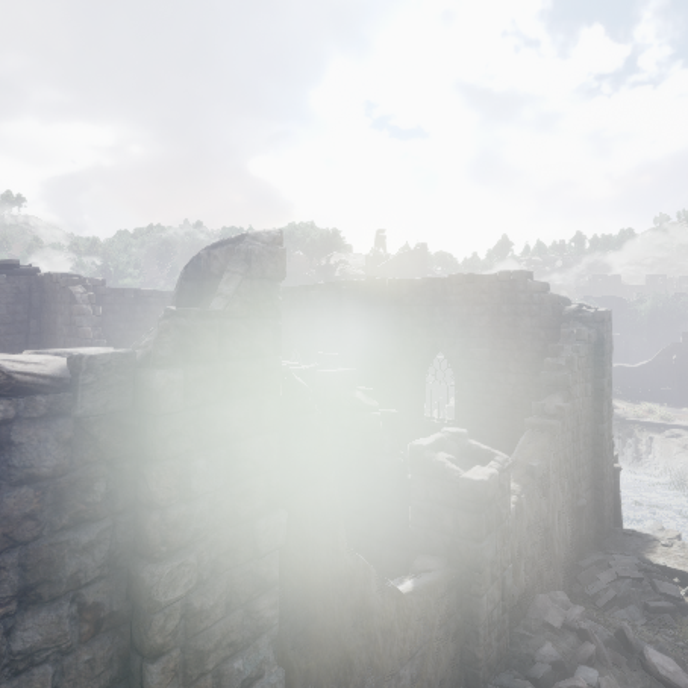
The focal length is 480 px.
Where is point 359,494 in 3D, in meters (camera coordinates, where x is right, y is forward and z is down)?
(0.35, 10.10, 2.98)

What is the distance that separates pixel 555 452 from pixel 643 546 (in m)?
5.79

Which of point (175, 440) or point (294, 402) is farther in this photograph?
point (294, 402)

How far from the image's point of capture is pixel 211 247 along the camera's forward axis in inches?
201

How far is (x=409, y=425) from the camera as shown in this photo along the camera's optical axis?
2055cm

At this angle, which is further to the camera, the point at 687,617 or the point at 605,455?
the point at 605,455

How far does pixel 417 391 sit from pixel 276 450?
15987mm

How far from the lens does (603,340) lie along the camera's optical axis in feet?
50.8

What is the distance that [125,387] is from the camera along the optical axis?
3865 millimetres

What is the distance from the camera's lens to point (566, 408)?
528 inches

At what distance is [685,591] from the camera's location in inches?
524

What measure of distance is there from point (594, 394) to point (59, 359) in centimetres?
1588

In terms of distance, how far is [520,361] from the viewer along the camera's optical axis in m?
17.5

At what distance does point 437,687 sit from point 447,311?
530 inches

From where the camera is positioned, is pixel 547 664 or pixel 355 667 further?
pixel 547 664

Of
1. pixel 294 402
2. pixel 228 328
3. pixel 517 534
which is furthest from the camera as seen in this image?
pixel 517 534

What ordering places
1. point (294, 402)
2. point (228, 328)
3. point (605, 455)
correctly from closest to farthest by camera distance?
1. point (228, 328)
2. point (294, 402)
3. point (605, 455)

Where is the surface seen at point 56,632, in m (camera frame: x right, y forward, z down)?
(-1.98, 3.67, 1.98)

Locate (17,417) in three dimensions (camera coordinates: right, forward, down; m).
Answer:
(-2.14, 3.36, 0.47)

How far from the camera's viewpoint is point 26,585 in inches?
138

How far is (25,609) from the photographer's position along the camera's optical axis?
351 cm

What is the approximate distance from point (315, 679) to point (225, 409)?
3.44 m

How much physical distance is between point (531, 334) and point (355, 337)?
7677mm
